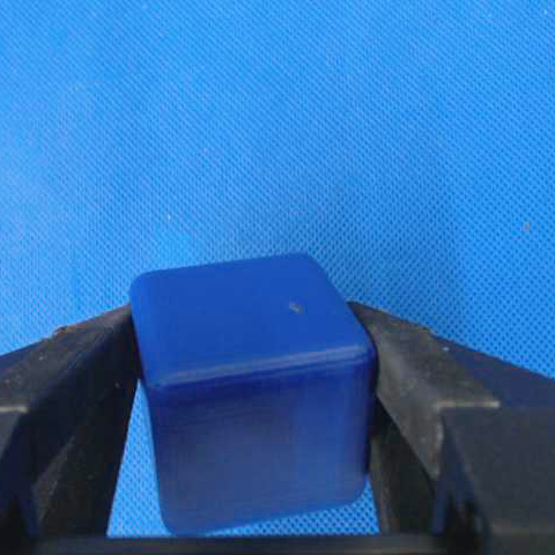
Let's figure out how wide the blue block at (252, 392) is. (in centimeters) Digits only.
3.7
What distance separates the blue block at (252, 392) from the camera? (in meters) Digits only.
0.117
